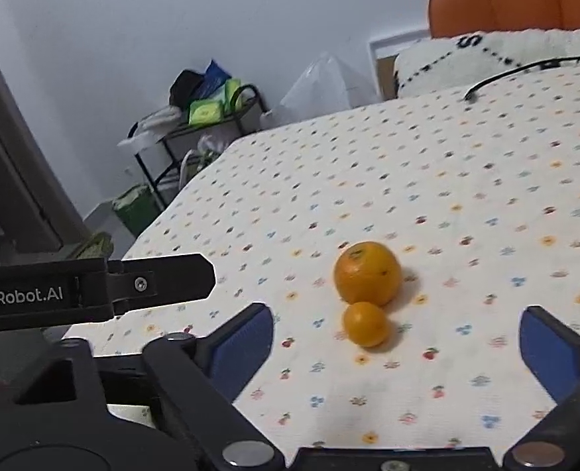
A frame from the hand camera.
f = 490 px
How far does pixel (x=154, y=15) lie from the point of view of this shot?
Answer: 195.0 centimeters
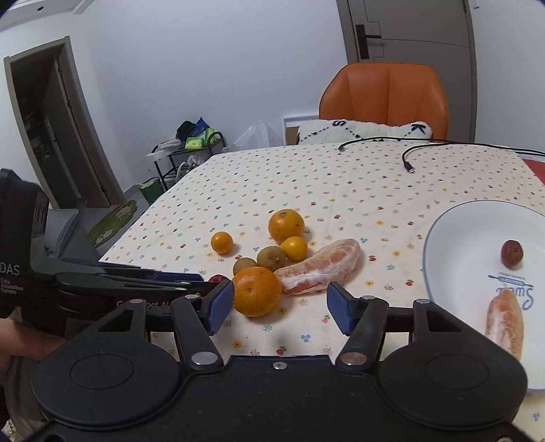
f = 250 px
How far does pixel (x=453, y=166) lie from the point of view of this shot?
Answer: 34.9 centimeters
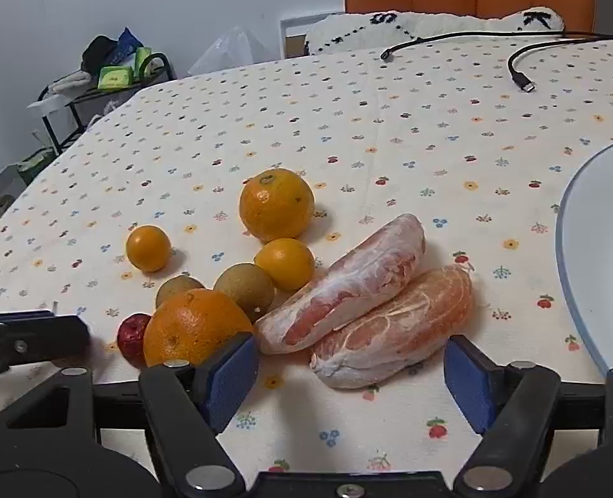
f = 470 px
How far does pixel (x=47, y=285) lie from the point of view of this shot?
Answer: 26.8 centimeters
